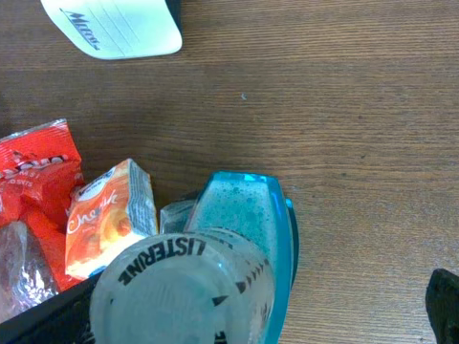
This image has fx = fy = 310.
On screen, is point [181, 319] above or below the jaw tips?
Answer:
below
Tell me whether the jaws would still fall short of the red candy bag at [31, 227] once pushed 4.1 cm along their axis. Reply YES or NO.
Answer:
YES
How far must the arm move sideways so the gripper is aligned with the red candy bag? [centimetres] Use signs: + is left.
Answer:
15.7
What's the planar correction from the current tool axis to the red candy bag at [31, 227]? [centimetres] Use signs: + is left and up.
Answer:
[15.7, -4.4]
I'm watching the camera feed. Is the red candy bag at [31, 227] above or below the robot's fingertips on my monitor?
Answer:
above
